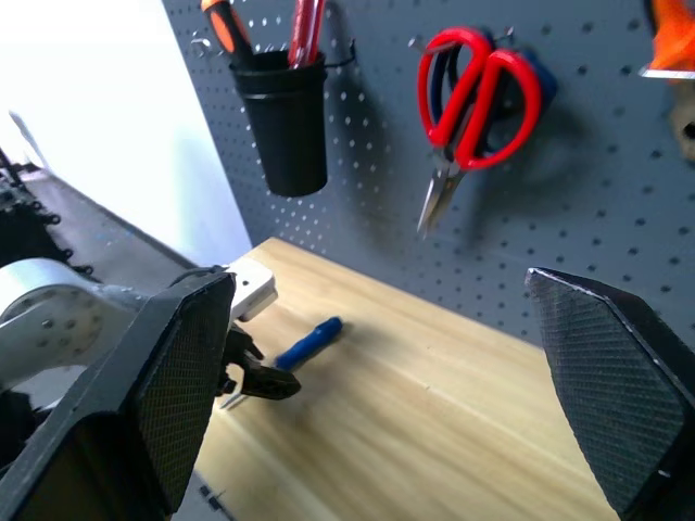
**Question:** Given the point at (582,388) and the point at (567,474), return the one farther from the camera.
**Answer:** The point at (567,474).

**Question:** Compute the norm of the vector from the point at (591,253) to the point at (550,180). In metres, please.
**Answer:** 0.070 m.

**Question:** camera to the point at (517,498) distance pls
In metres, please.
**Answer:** 0.299 m.

